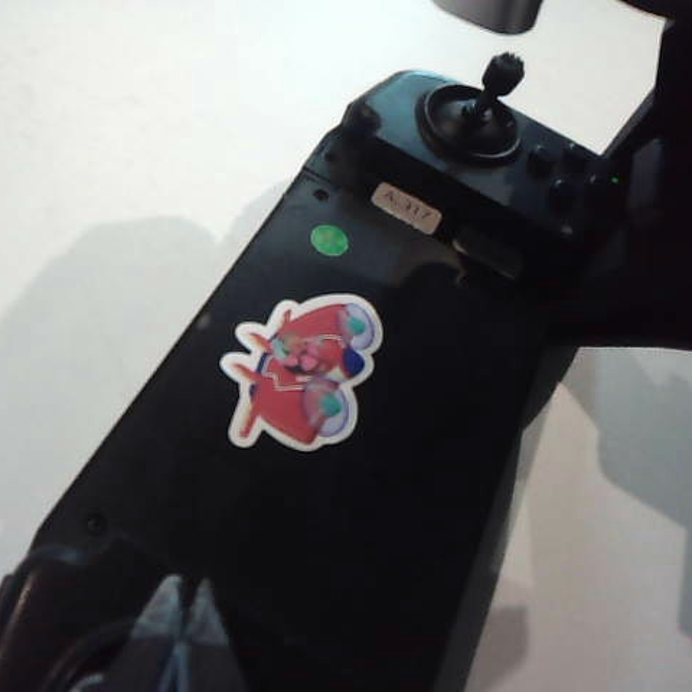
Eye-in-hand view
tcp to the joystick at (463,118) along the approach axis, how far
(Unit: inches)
5.1

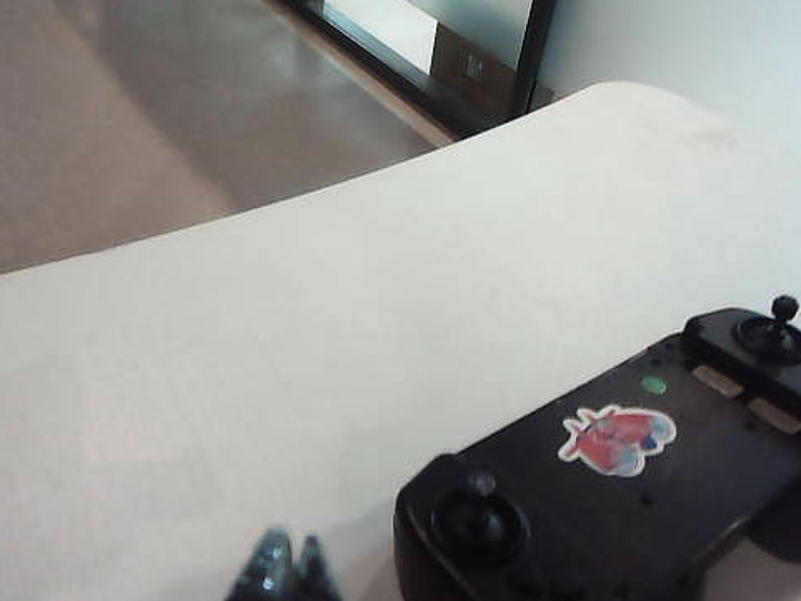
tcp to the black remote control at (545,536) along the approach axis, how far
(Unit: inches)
4.2

